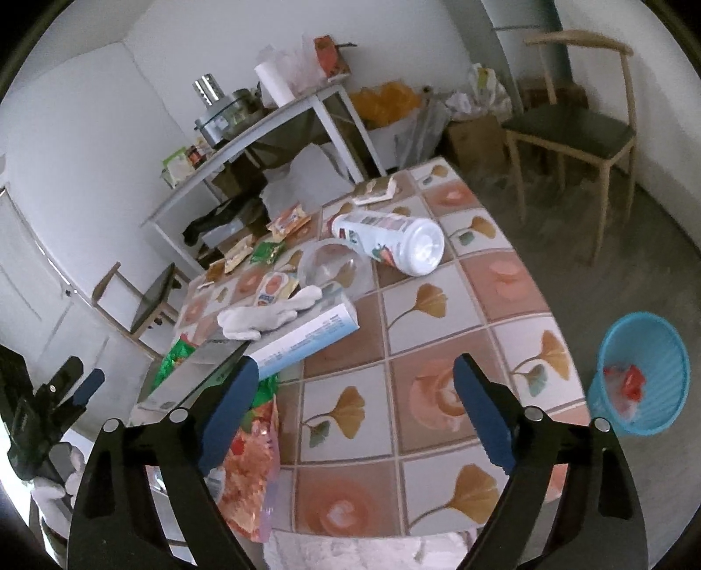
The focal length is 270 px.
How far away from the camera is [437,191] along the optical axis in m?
0.42

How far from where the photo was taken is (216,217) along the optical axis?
50.49 inches

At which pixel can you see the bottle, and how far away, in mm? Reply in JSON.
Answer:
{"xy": [390, 239], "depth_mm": 281}

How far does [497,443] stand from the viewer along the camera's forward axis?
6.5cm

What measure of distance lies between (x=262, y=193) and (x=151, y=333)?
120.3cm

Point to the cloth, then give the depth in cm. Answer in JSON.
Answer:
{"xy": [438, 307], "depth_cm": 26.3}

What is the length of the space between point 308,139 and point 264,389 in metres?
1.81

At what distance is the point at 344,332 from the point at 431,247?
127mm

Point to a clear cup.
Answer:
(333,268)

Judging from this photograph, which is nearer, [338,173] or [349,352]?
[349,352]

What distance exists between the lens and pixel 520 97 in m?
1.01

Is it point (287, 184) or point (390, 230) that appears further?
point (287, 184)

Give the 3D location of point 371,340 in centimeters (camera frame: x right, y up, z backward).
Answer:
(1.4, -5.4, -27.5)

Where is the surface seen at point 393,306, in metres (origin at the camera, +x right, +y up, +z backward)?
(0.039, -0.020, -0.293)

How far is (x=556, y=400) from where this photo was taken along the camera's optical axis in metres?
0.15

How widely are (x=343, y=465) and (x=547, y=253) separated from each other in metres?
0.90

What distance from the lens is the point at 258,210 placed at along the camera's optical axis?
4.507 ft

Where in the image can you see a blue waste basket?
(635, 377)

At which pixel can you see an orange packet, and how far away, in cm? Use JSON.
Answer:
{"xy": [254, 465], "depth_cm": 17.9}

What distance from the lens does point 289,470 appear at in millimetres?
207

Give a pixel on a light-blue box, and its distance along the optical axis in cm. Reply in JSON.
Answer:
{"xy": [307, 342], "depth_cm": 25.1}

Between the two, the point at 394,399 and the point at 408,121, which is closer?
the point at 394,399

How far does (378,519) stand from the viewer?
148 millimetres
